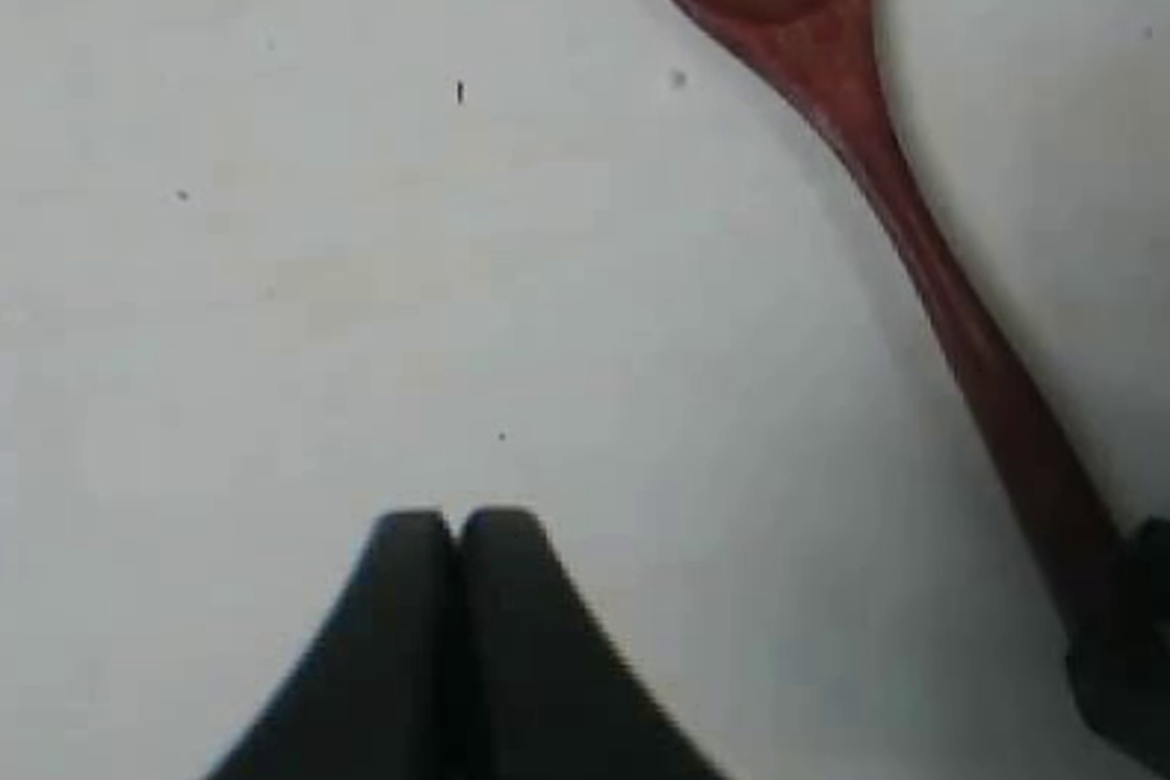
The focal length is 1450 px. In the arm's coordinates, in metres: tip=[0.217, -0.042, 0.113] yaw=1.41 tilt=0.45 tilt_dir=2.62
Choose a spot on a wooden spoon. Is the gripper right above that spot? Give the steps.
Wooden spoon: at (808, 42)
Where the gripper would land: (324, 472)
Gap right in the image ≈ 0.080 m
Gap up in the image ≈ 0.073 m
Image right, in the arm's axes = (cos(yaw), sin(yaw)) = (cos(1.41), sin(1.41)) = (0.160, 0.987)
Image up, in the arm's axes = (-sin(yaw), cos(yaw)) = (-0.987, 0.160)
Move = gap right × image right + gap up × image up = 0.080 × (0.160, 0.987) + 0.073 × (-0.987, 0.160) = (-0.059, 0.091) m
Target = tip + move = (0.217, -0.042) + (-0.059, 0.091) = (0.158, 0.049) m
Distance to move = √((-0.059)² + 0.091²) = 0.108 m
Lined up (within 0.02 m)? 0.108 ≥ 0.02, so no
